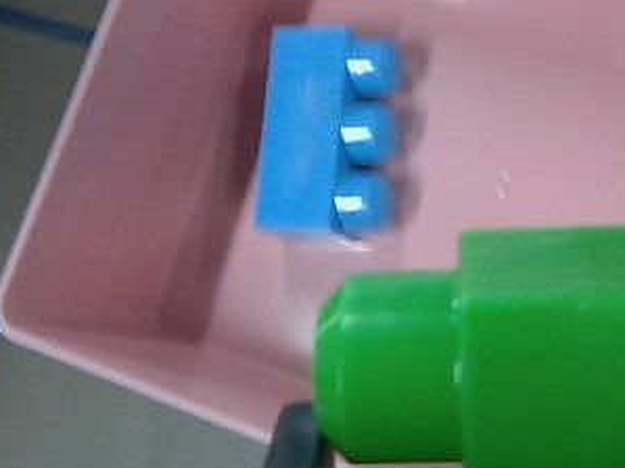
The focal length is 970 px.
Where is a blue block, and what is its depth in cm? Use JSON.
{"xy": [331, 130], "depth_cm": 43.9}
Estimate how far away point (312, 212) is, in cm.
43.6
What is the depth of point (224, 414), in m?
0.35
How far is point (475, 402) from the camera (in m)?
0.13
